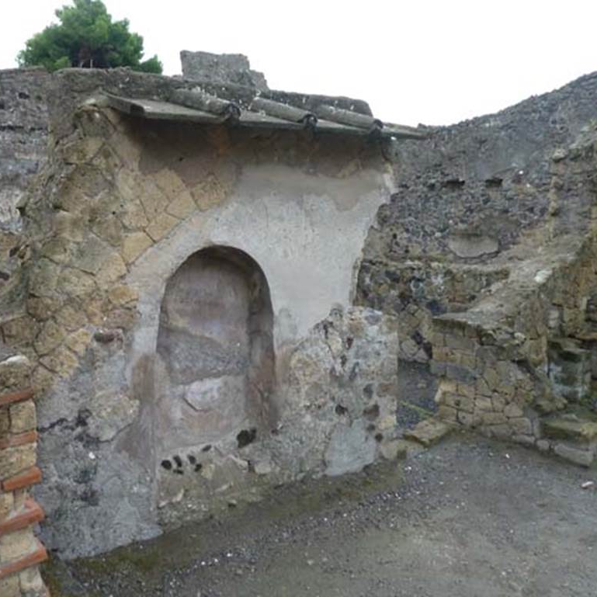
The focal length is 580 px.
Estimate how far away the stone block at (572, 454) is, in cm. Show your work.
Endpoints: (553, 451), (595, 458)
Physical span ≈ 38.9 cm
Span in pixels = √((595 - 553)² + (458 - 451)²) = 43 px
Distance = focal length · physical span / span in pixels = 580 · 38.9 / 43 = 524.7 cm
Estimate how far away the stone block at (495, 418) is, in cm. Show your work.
Endpoints: (484, 418), (507, 418)
Physical span ≈ 24.6 cm
Span in pixels = 507 - 484 = 23 px
Distance = focal length · physical span / span in pixels = 580 · 24.6 / 23 = 620.3 cm
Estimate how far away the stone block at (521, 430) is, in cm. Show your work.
Endpoints: (525, 417), (525, 444)
Physical span ≈ 27.6 cm
Span in pixels = 444 - 417 = 27 px
Distance = focal length · physical span / span in pixels = 580 · 27.6 / 27 = 592.9 cm
